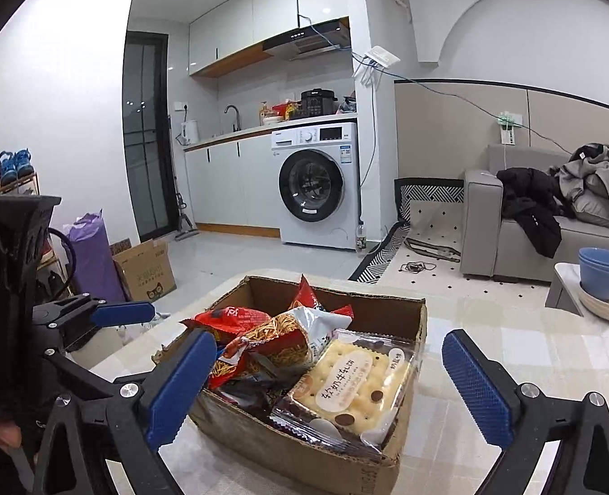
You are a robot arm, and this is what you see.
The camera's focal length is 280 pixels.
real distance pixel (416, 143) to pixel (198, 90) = 2.3 m.
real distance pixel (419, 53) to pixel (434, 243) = 1.6 m.
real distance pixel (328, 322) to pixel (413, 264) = 1.6 m.
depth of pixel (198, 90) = 2.6 m.
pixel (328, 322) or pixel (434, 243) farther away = Pixel (434, 243).
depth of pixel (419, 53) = 1.7 m.
